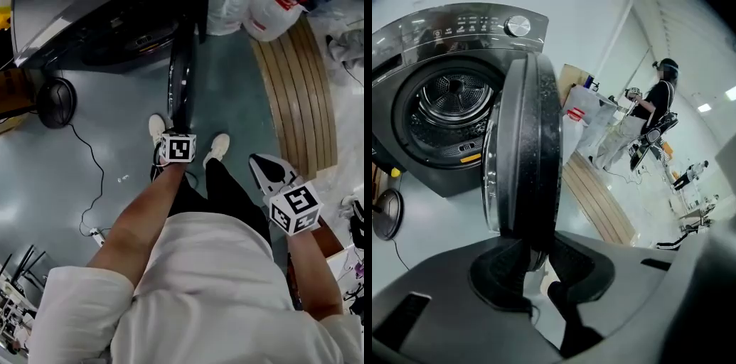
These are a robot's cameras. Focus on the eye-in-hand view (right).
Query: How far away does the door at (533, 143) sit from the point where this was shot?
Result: 79mm.
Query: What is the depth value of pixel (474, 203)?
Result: 580mm.
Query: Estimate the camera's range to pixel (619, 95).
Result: 2187mm.
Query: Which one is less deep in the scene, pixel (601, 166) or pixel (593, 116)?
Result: Pixel (593, 116).
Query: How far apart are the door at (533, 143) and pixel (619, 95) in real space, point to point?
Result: 3537mm.
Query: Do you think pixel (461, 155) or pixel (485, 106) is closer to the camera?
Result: Pixel (461, 155).
